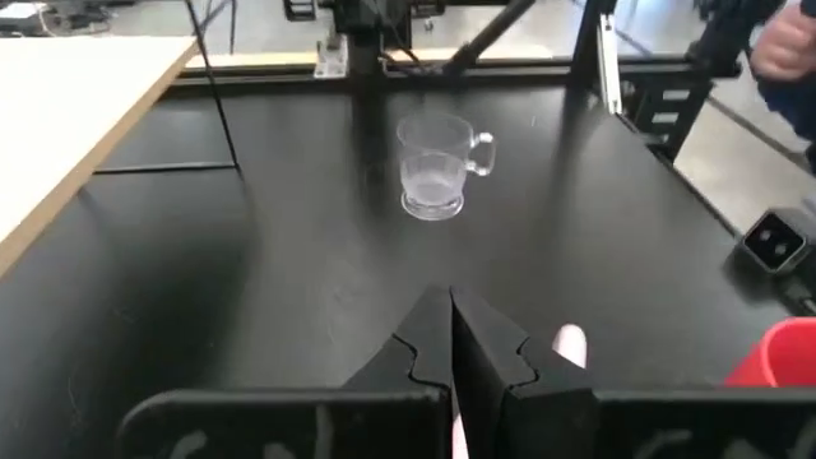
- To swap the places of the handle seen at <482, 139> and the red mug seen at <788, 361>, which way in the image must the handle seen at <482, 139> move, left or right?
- right
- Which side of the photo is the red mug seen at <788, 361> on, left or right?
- right
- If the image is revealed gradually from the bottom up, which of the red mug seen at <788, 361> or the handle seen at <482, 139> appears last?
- the handle
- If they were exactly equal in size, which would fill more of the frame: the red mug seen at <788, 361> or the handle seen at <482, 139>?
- the red mug
